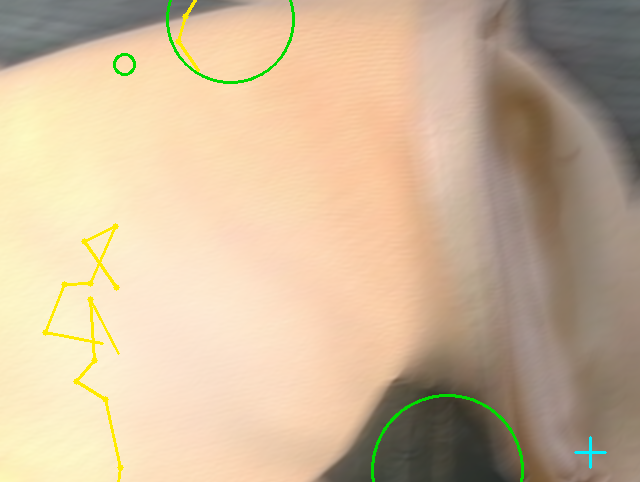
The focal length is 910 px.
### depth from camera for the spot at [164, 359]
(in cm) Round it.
16 centimeters

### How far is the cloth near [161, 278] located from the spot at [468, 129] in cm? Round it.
6 centimeters

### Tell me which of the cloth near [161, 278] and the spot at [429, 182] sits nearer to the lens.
the spot at [429, 182]

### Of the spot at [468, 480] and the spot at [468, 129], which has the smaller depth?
the spot at [468, 480]

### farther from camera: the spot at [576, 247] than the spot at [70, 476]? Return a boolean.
false

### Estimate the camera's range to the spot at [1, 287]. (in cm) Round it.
17 centimeters

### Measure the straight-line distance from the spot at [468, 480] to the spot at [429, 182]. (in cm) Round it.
4 centimeters

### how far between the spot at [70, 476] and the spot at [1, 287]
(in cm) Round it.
4 centimeters

